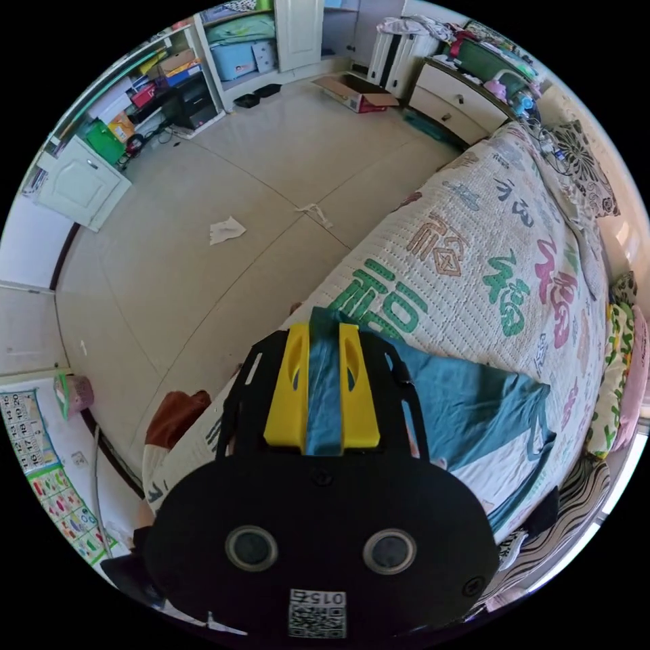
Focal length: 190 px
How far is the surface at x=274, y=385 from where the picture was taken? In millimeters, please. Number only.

77

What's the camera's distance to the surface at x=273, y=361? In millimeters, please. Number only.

88

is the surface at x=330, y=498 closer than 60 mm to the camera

Yes

